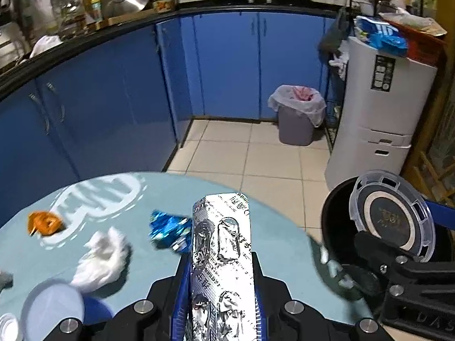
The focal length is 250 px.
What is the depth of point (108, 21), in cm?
63.9
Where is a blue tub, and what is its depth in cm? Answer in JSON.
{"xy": [55, 312], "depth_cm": 15.1}
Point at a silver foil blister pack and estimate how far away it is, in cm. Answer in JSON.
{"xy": [222, 258], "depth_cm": 10.1}
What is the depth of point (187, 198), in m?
0.301
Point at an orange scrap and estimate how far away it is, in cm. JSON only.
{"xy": [43, 223], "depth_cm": 26.6}
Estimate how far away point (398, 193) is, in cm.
17.7
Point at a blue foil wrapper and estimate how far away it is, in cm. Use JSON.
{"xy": [170, 228], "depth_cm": 24.0}
